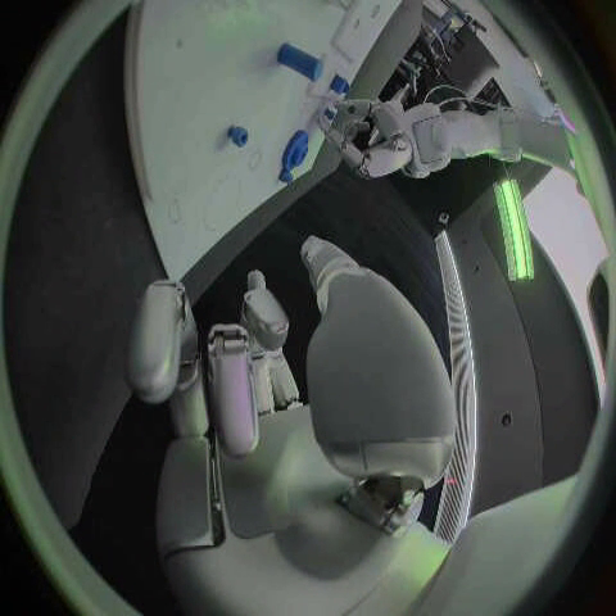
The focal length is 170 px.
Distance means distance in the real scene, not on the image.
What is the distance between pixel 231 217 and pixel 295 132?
14.6cm

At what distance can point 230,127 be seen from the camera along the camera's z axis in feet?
0.36

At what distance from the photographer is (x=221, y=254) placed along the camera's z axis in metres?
0.26

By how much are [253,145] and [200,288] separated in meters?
0.20

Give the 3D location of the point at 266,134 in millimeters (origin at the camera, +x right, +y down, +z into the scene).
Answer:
(-43, -163, 160)

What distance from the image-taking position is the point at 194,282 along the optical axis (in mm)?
227

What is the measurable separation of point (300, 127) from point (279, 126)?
0.231ft

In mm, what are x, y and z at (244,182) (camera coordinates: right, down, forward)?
(-76, -128, 192)

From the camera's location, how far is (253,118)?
12.6 centimetres

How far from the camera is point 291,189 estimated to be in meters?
0.39

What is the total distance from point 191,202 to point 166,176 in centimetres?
4.3

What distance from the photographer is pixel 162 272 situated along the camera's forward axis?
0.15m

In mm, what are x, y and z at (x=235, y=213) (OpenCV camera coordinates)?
(-96, -107, 220)

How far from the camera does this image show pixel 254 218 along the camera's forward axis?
0.30m

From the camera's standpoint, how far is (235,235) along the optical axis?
271mm

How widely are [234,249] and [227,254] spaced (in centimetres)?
1.9

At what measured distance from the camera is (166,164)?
0.265ft

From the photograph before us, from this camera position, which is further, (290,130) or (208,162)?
(290,130)

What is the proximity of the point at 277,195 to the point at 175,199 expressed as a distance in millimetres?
257
